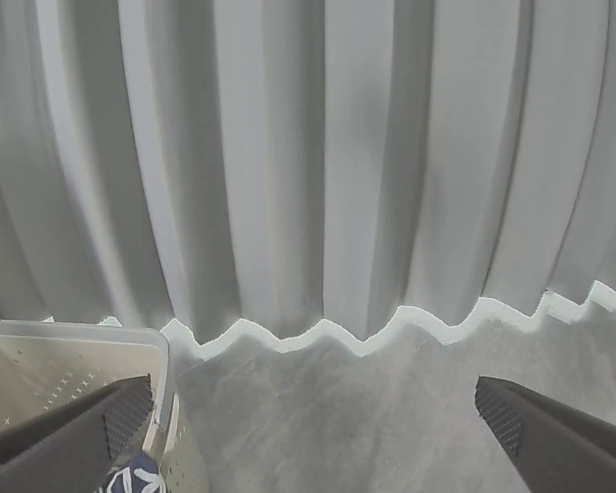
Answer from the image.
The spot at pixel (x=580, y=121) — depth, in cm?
60.2 cm.

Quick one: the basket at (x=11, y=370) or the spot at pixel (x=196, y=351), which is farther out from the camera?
The spot at pixel (x=196, y=351).

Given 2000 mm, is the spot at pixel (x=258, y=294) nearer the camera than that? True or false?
True.

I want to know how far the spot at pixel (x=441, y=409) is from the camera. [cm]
70.0 cm.

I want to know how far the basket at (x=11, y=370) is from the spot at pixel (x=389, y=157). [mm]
763 mm.

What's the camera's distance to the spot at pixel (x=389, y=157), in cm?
62.7 cm.

